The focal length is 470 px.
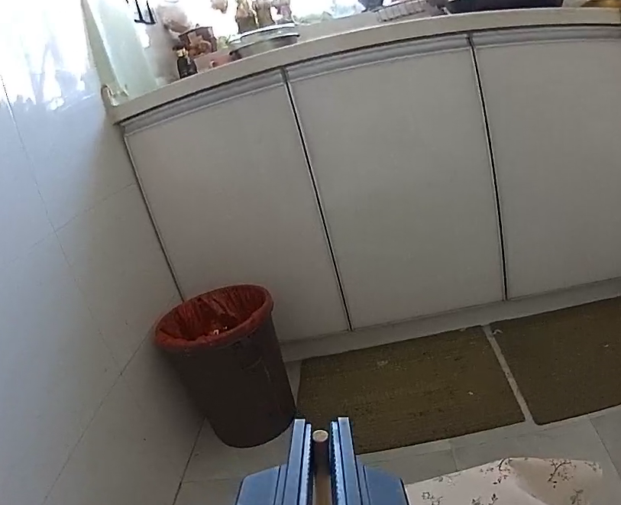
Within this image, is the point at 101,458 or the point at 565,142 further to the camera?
the point at 565,142

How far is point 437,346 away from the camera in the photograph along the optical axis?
115.4 centimetres

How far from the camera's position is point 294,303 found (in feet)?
3.821

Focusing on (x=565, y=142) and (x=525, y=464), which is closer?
(x=525, y=464)

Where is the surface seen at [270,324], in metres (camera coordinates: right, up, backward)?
(-0.082, -0.147, -0.962)

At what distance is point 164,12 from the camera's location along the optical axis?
136.6cm

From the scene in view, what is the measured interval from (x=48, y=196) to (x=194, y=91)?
395mm

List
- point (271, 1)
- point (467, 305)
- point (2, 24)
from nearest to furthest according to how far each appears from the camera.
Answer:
point (2, 24) < point (467, 305) < point (271, 1)

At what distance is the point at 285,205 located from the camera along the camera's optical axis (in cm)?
106.4

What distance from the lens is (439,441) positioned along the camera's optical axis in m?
0.857

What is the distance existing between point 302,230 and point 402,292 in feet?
0.942

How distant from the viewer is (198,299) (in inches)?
42.60

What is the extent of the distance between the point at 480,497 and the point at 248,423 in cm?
64.2

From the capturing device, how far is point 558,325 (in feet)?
3.560

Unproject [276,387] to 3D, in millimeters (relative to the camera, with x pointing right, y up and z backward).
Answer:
(-76, -291, -991)

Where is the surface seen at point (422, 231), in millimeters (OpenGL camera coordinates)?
(258, 51, -1068)

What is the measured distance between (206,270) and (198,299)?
0.090 metres

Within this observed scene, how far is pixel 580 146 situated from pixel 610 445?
661 millimetres

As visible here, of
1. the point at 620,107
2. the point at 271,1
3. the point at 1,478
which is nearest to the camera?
the point at 1,478

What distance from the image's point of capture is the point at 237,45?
1372 mm

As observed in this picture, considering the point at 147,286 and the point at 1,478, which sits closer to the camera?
the point at 1,478

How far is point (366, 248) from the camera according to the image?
1.094 m

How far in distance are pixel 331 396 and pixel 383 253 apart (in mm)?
361
